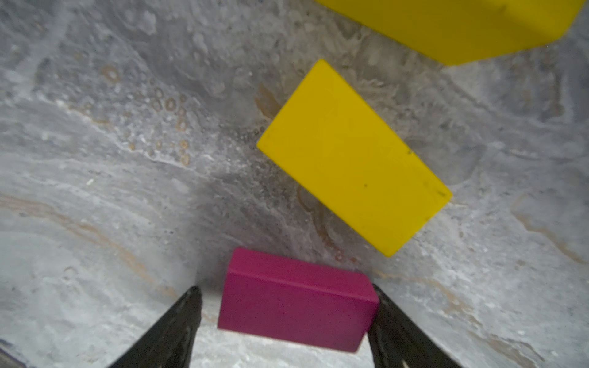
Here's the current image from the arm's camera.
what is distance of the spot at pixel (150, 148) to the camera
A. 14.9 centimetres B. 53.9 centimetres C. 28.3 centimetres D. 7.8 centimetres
D
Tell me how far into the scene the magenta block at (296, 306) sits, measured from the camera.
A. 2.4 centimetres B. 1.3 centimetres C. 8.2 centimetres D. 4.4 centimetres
C
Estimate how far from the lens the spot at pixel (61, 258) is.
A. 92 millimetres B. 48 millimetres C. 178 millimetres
A
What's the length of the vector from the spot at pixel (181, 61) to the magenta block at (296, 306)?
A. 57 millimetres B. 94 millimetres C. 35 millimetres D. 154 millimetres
B
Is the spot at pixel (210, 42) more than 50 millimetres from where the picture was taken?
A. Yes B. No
A
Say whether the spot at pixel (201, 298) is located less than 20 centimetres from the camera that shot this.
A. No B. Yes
B
